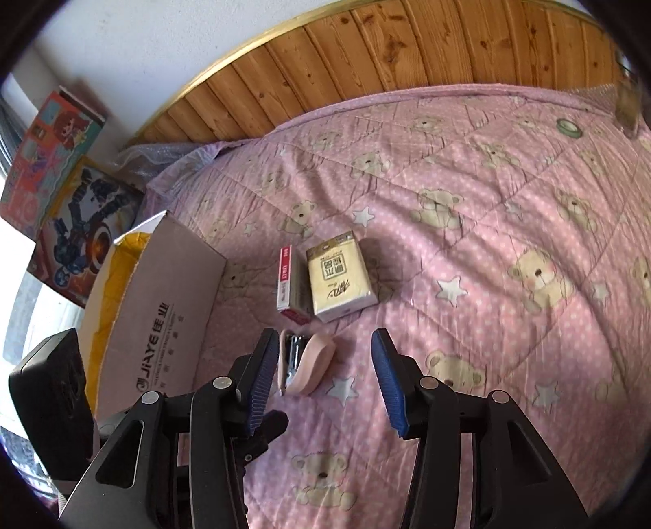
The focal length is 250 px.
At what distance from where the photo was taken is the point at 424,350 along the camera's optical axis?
0.18 meters

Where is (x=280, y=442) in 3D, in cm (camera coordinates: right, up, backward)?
(-3.8, -15.8, -18.8)

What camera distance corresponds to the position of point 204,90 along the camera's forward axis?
44.4cm

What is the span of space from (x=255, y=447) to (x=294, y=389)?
0.08 meters

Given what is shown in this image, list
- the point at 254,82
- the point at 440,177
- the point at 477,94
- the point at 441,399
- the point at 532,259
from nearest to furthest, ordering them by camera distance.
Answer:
1. the point at 441,399
2. the point at 532,259
3. the point at 440,177
4. the point at 477,94
5. the point at 254,82

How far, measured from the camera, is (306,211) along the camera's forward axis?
327 mm

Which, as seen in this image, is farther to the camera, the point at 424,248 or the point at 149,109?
the point at 149,109

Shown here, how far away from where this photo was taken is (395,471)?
140 mm

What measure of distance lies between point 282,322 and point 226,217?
0.25 m

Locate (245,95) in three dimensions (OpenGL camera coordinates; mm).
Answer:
(-176, 400, -457)

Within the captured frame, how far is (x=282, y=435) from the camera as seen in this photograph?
19.2cm

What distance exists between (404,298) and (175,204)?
0.60m

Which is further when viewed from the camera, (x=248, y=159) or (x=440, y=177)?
(x=248, y=159)

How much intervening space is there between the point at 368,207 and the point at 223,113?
0.50 metres

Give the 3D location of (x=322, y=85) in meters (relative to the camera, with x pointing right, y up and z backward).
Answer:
(0.001, 0.374, -0.411)

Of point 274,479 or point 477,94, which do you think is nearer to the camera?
point 274,479

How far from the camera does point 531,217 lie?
0.607 ft

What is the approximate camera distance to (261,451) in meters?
0.11

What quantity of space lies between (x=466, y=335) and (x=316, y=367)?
0.13 m

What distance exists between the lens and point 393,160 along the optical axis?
11.97 inches

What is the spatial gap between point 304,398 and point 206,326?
17.2cm

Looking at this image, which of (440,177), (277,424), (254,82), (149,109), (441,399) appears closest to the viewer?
(441,399)

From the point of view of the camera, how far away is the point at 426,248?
0.734 feet
